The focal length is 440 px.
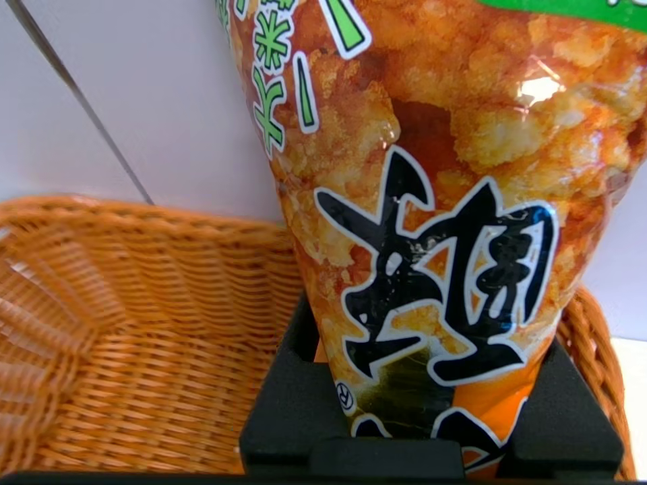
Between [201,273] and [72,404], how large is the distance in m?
0.103

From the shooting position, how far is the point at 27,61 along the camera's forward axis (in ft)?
0.551

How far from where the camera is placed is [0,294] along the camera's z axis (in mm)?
220

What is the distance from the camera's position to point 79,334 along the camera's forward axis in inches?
10.05

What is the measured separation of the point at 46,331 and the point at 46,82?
0.435 feet

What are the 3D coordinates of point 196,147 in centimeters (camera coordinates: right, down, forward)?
(-5.2, -3.9, 18.6)

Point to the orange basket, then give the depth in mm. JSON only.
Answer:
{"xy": [100, 323], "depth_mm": 263}

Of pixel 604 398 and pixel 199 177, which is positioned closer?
pixel 604 398

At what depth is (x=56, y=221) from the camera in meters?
0.220

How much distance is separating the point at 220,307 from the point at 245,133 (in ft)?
0.355

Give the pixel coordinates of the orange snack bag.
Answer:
(443, 222)

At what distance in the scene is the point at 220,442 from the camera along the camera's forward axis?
23.1 cm

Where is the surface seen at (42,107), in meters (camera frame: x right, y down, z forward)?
(-0.112, -0.054, 0.186)

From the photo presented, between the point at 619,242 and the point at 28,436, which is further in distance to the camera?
the point at 28,436

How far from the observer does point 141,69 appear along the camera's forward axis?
0.524 ft

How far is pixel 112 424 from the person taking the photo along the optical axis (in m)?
0.239

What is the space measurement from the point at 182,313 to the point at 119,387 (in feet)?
0.167

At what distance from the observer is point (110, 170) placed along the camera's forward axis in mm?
209
